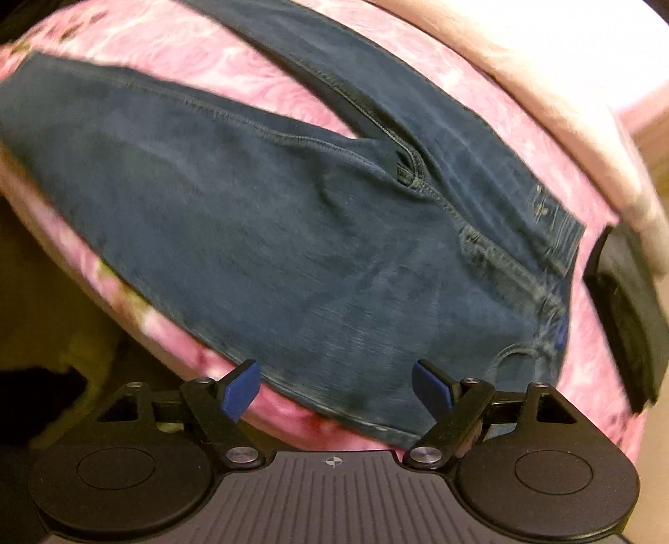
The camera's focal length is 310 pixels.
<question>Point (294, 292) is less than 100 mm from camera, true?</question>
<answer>no</answer>
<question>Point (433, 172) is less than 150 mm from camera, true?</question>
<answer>no</answer>
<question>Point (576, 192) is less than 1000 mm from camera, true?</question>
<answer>yes</answer>
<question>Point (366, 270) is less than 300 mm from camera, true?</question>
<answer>yes</answer>
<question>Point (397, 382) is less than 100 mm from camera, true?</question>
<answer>no</answer>
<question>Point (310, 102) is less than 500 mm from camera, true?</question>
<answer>yes</answer>
